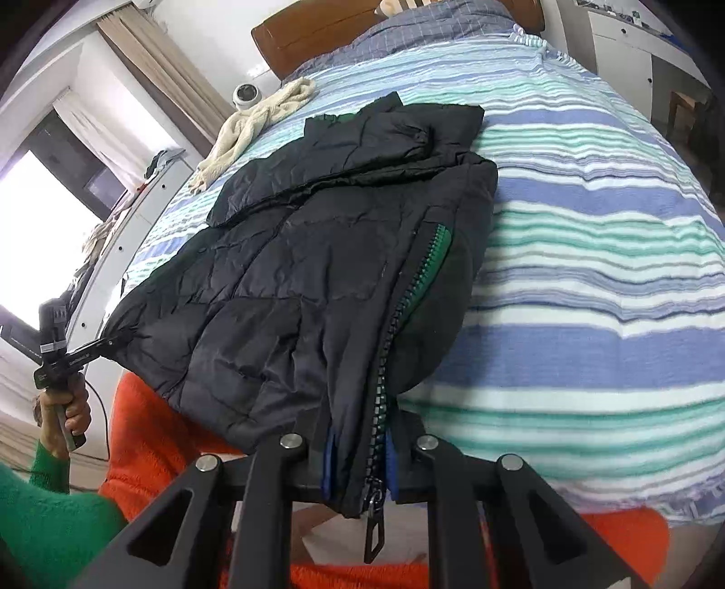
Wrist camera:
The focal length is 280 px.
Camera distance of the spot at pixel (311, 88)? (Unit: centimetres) 79.7 centimetres
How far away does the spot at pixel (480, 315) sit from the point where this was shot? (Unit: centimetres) 20.4 centimetres
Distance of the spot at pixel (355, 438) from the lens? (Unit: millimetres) 89 millimetres
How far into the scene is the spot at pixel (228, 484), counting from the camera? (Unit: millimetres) 63 millimetres
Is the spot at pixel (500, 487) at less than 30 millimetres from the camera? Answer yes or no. No
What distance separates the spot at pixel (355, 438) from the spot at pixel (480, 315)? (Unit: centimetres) 15.6 centimetres
